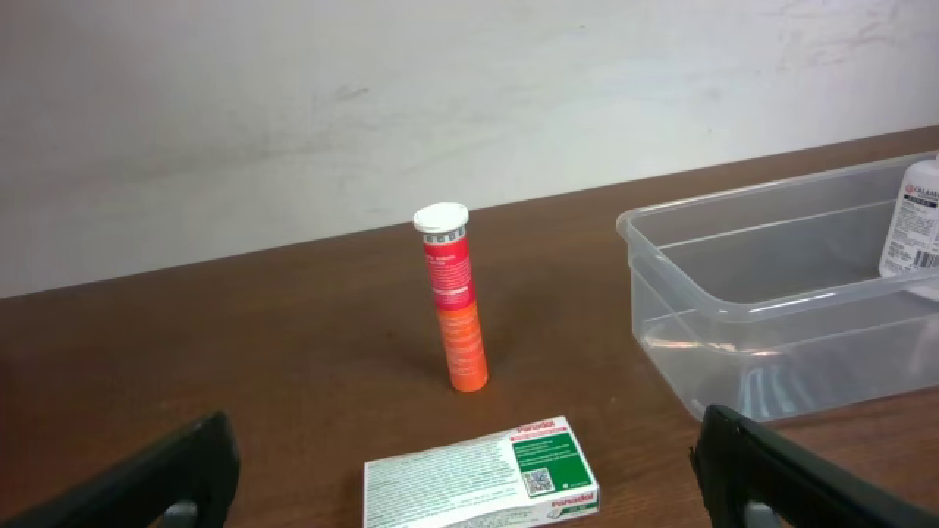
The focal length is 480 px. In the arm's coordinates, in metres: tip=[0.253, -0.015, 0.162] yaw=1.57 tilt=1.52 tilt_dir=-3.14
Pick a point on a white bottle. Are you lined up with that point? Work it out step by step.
White bottle: pixel (911, 248)
Going straight down, the gripper lands: below the image
Error right in the image: about 0.321 m
Error up in the image: about 0.252 m
Image right, in the arm's axes = (cos(yaw), sin(yaw)) = (cos(1.57), sin(1.57)) = (0.001, 1.000)
Image up, in the arm's axes = (-sin(yaw), cos(yaw)) = (-1.000, 0.001)
Move = error right * image right + error up * image up = 0.321 * (0.001, 1.000) + 0.252 * (-1.000, 0.001) = (-0.252, 0.321) m
Target = tip + move = (0.253, -0.015) + (-0.252, 0.321) = (0.001, 0.306) m
Length of the move = sqrt((-0.252)^2 + 0.321^2) = 0.408 m
Lined up (within 0.02 m)? 0.408 >= 0.02, so no
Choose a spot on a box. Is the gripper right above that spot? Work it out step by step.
Box: pixel (781, 335)
Going straight down, the gripper lands: below the image
Error right in the image: about 0.149 m
Error up in the image: about 0.128 m
Image right, in the arm's axes = (cos(yaw), sin(yaw)) = (cos(1.57), sin(1.57)) = (0.001, 1.000)
Image up, in the arm's axes = (-sin(yaw), cos(yaw)) = (-1.000, 0.001)
Move = error right * image right + error up * image up = 0.149 * (0.001, 1.000) + 0.128 * (-1.000, 0.001) = (-0.128, 0.149) m
Target = tip + move = (0.253, -0.015) + (-0.128, 0.149) = (0.125, 0.134) m
Length of the move = sqrt((-0.128)^2 + 0.149^2) = 0.196 m
Lined up (within 0.02 m)? 0.196 >= 0.02, so no
